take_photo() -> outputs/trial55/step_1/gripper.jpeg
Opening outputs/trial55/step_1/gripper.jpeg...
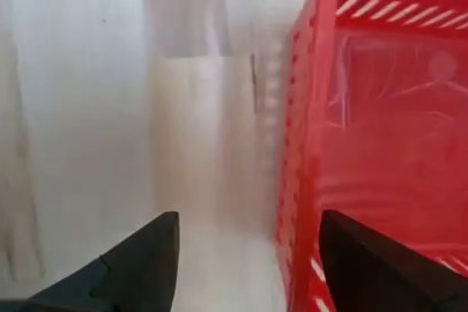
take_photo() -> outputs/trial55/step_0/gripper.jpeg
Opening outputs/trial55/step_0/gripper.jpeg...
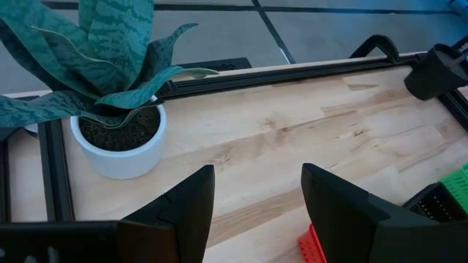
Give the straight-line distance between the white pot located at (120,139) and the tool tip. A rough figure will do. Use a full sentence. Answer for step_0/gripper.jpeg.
The gap between the jaw tips and the white pot located at (120,139) is about 8 inches.
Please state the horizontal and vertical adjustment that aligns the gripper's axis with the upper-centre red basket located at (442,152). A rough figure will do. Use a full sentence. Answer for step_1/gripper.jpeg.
The planar move that aligns the end effector with the upper-centre red basket located at (442,152) is 3 inches right and 0 inches up.
